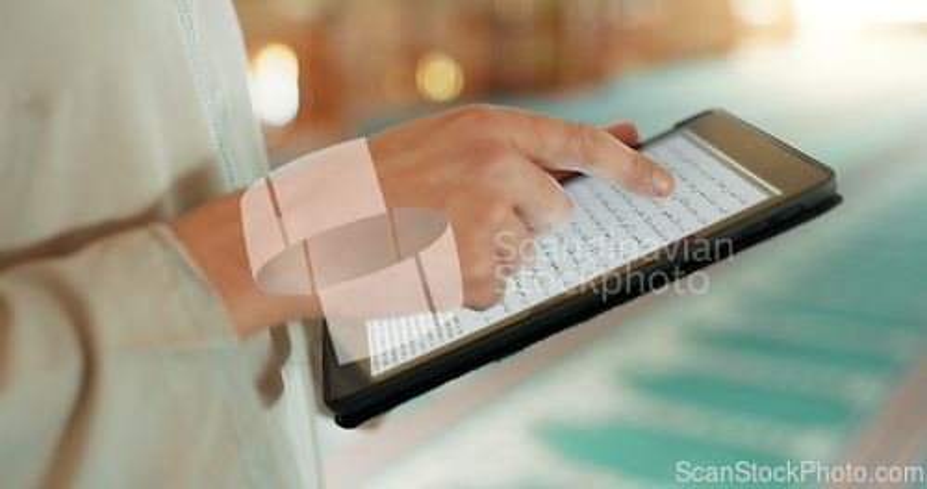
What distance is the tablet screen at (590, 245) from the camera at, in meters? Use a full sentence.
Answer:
The depth of the tablet screen at (590, 245) is 0.393 m.
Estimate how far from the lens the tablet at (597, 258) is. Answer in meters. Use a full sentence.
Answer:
In this image, the depth of the tablet at (597, 258) is roughly 0.384 m.
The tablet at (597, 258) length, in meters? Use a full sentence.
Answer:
Taking its longest dimension, the tablet at (597, 258) measures about 0.194 m.
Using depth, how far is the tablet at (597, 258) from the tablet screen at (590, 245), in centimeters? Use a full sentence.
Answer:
The estimated distance from the tablet screen at (590, 245) to the tablet at (597, 258) is 1.1 cm.
